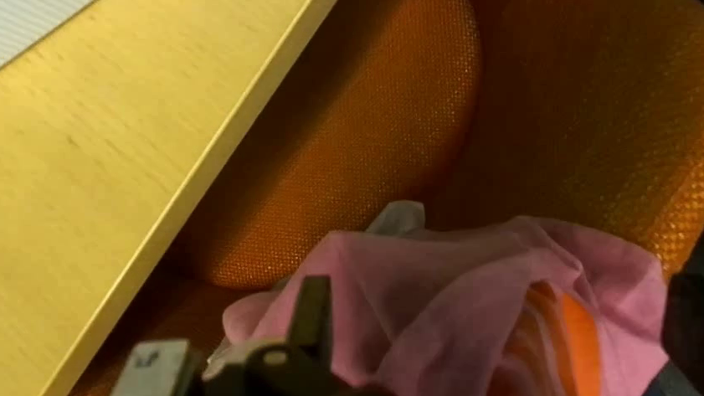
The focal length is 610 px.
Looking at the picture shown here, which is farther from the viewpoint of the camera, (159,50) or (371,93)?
(371,93)

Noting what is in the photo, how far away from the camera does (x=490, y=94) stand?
585 millimetres

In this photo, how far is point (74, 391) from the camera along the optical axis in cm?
46.6

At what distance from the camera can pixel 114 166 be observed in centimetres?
41.1

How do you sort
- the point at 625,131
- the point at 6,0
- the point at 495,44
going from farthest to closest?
the point at 495,44
the point at 6,0
the point at 625,131

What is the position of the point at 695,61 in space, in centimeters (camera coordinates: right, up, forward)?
(17.6, 7.0, 30.8)

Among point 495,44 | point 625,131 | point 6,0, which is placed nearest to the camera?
point 625,131

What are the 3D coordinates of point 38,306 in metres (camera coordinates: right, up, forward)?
(-0.203, -0.072, 0.412)

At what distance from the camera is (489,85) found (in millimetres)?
603

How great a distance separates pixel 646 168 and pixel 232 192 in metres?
0.456

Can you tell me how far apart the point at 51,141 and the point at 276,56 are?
6.47 inches

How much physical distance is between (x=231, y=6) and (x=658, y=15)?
0.841 feet

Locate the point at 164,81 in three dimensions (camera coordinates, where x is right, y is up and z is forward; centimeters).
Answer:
(-12.0, 7.4, 40.9)

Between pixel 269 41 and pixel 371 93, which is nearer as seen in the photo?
pixel 269 41

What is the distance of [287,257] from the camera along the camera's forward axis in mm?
671

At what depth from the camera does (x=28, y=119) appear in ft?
1.428

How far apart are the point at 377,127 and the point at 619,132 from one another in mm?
355

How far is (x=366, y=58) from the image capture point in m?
0.659

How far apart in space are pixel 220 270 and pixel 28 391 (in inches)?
11.12

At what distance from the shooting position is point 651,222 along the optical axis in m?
0.290

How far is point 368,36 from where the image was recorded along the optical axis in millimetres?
658

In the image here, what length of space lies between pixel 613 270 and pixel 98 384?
1.264 feet

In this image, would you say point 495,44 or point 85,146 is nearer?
point 85,146
